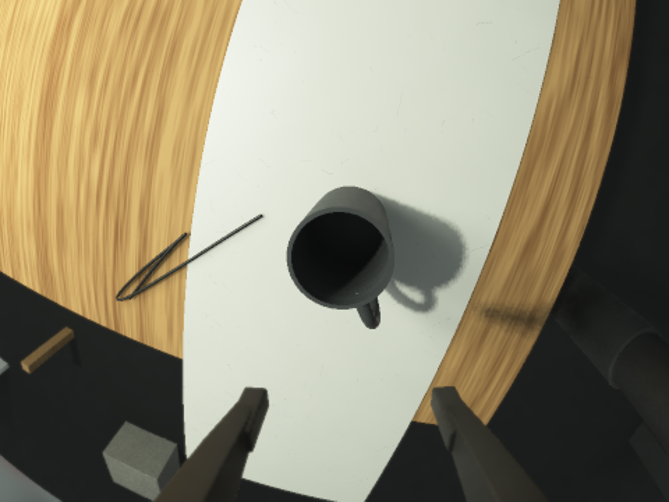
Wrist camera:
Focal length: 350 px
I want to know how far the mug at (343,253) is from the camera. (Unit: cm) The depth is 30.6 cm.
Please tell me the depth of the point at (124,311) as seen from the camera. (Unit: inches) About 14.3 in from the camera.
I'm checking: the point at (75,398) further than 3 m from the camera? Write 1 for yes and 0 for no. 0
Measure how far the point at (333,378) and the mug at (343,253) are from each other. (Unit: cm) The distance is about 14.2 cm.
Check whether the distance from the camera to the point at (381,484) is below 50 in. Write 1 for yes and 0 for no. 0
